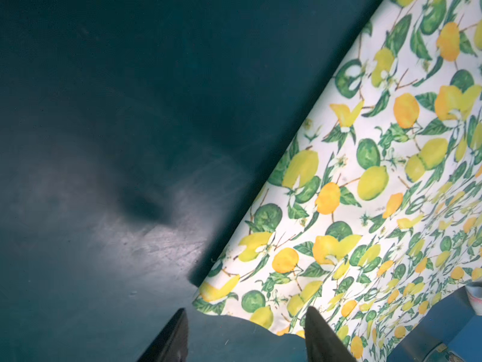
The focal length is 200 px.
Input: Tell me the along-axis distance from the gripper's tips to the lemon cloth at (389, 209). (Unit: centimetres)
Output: 8.5
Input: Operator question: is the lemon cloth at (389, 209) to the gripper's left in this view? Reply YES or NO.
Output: NO
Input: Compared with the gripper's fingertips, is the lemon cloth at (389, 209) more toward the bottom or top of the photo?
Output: top
